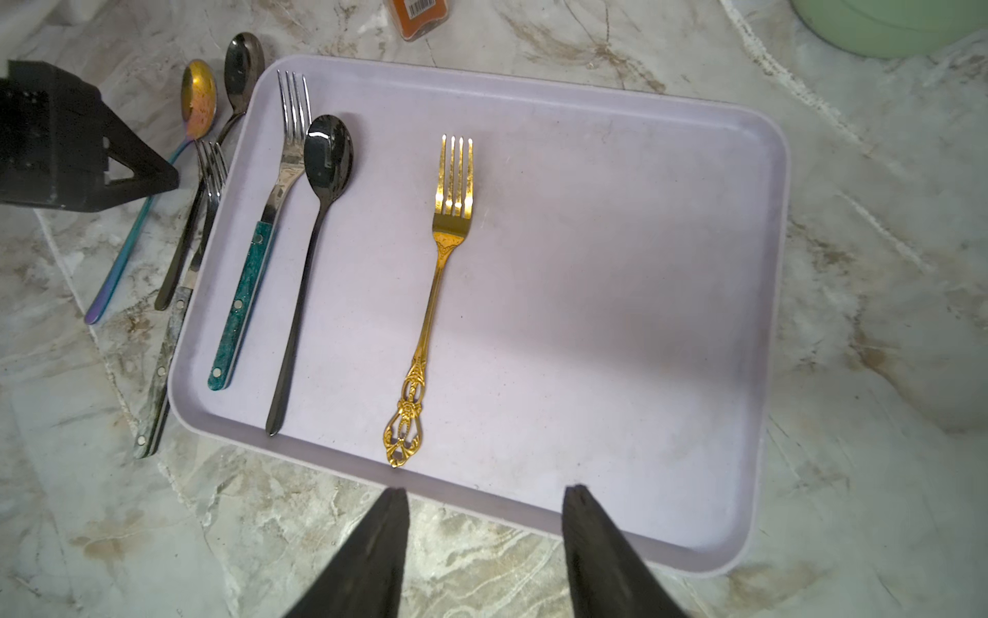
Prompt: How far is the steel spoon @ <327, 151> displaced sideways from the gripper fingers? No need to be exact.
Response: 4 in to the left.

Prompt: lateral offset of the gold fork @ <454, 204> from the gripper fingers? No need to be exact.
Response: 1 in to the left.

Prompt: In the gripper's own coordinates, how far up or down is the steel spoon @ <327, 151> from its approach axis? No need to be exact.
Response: 3 in up.

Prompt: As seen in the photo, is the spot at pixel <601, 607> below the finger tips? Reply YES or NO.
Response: YES.

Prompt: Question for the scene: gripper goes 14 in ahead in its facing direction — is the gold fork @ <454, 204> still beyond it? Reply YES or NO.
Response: NO.

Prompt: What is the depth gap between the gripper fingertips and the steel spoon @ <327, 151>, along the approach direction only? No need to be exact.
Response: 8 in.

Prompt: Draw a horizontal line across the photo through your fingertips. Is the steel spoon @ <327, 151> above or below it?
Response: Above.

